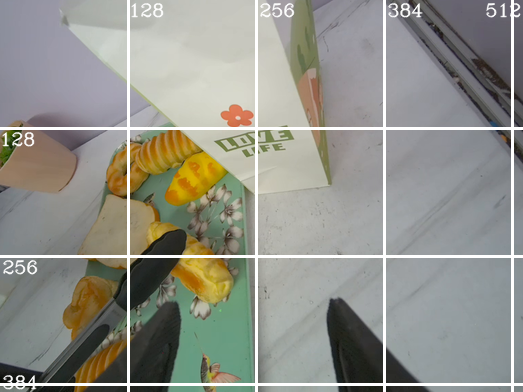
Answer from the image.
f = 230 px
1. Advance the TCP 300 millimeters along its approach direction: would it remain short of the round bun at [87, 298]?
no
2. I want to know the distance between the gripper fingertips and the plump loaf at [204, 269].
approx. 191 millimeters
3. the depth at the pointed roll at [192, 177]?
approx. 351 millimeters
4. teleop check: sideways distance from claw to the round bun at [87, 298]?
left 238 millimeters
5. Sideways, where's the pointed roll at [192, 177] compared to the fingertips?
left 85 millimeters
